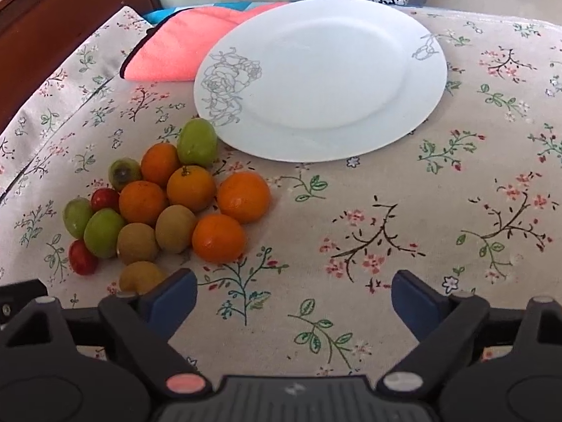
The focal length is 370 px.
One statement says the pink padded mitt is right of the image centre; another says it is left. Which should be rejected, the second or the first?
the first
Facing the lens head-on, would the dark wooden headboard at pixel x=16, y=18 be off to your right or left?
right
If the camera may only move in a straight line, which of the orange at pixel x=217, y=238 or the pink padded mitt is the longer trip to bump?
the pink padded mitt
